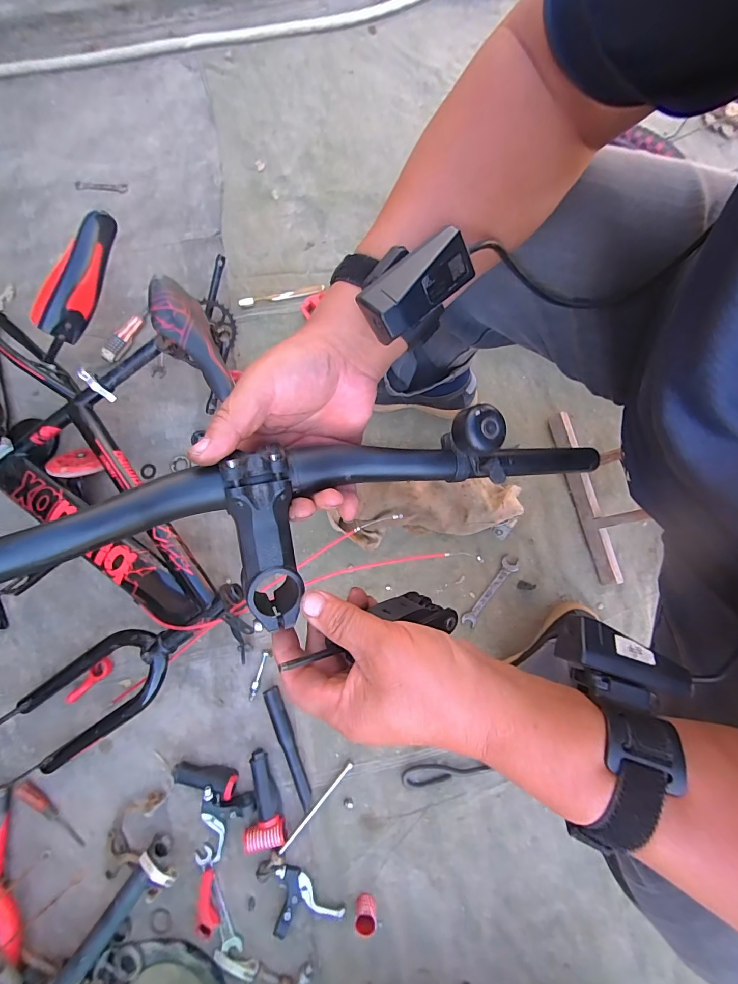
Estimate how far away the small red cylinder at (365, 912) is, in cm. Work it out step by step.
Opposite edges: (365, 892), (365, 937)
True size across the view ≈ 6.9 cm
Size in the image = 937 − 892 = 45 px
Focal length ≈ 390 px
Depth = focal length × true size / size in the image = 390 × 6.9 / 45 = 59.8 cm
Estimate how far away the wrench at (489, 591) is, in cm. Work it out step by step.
Opposite edges: (515, 557), (467, 626)
True size across the view ≈ 15.2 cm
Size in the image = √((515 − 467)² + (626 − 557)²) = 84 px
Depth = focal length × true size / size in the image = 390 × 15.2 / 84 = 70.6 cm
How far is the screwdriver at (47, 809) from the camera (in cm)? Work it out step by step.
Opposite edges: (13, 791), (85, 842)
True size across the view ≈ 14.1 cm
Size in the image = √((85 − 13)² + (842 − 791)²) = 88 px
Depth = focal length × true size / size in the image = 390 × 14.1 / 88 = 62.5 cm
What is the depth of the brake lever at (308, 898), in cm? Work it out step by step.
Opposite edges: (283, 863), (283, 938)
True size across the view ≈ 11.6 cm
Size in the image = 938 − 863 = 75 px
Depth = focal length × true size / size in the image = 390 × 11.6 / 75 = 60.3 cm
